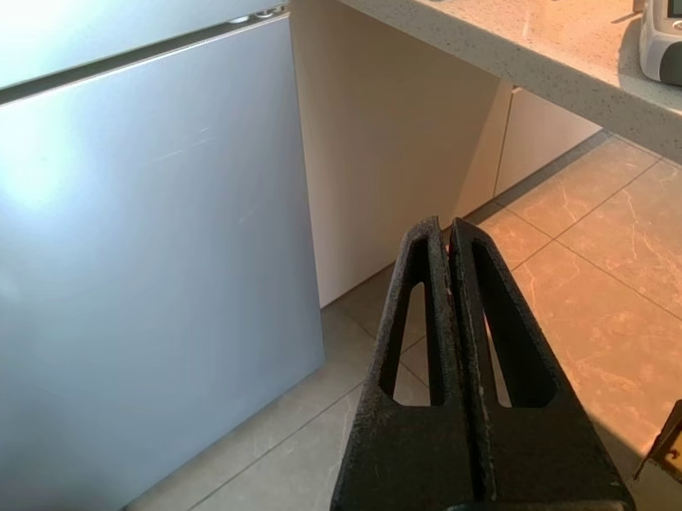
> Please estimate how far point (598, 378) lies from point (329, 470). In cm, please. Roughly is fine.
approx. 61 centimetres
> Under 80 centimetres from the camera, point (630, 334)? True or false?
false
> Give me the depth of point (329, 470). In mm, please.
approx. 1072 millimetres
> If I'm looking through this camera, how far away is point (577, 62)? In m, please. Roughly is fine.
approx. 0.48 metres
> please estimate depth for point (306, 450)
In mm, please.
approx. 1115 millimetres
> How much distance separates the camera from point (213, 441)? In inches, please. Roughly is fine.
approx. 44 inches
